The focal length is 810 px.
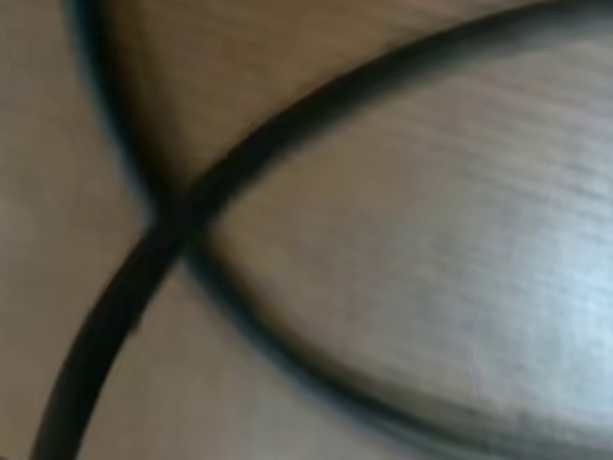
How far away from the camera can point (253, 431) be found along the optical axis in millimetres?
130

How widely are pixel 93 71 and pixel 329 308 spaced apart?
45mm

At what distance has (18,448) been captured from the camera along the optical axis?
0.464ft

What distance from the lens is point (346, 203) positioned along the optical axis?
0.340 ft

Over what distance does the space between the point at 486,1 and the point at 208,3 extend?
29 millimetres

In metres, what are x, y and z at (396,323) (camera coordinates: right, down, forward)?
(0.011, 0.012, 0.114)

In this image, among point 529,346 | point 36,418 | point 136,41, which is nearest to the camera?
point 136,41

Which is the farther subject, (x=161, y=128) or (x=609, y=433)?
(x=609, y=433)

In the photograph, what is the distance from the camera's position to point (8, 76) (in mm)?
98

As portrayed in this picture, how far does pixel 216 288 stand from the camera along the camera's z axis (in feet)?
0.374

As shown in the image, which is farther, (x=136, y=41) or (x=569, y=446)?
(x=569, y=446)

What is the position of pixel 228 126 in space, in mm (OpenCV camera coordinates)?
(-10, -13, 99)

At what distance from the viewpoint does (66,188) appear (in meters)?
0.107

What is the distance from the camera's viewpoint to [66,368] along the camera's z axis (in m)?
0.127

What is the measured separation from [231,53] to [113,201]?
0.028m

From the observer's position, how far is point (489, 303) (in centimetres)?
11.0

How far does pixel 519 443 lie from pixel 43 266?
7.3 cm

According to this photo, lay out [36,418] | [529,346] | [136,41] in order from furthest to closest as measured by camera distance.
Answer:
[36,418] > [529,346] > [136,41]

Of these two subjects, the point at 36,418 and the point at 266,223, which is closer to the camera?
the point at 266,223

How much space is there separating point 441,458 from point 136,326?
5.0cm

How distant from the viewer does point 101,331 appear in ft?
0.397

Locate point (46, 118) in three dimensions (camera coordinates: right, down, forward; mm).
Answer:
(-34, -14, 101)
